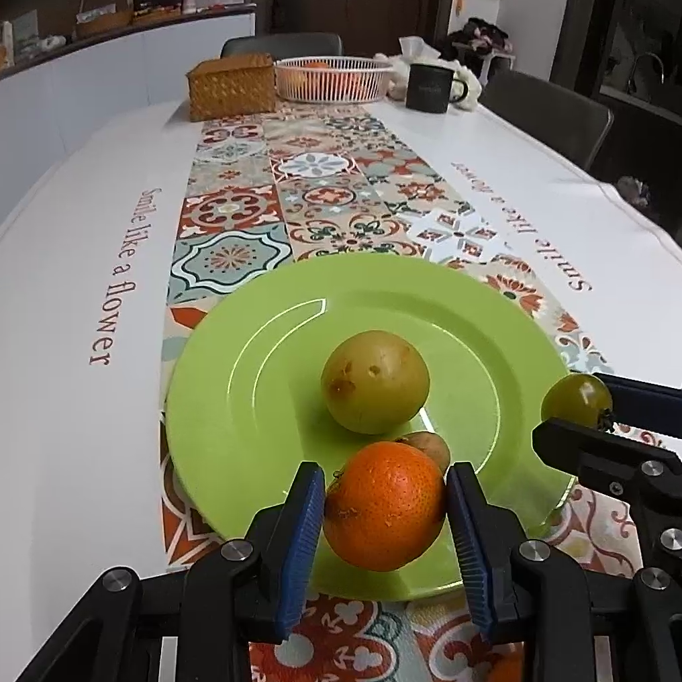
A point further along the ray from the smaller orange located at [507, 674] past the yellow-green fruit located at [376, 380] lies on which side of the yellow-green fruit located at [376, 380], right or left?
left
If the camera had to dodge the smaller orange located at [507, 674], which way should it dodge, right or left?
left
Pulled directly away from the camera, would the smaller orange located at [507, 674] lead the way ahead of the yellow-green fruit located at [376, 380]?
no
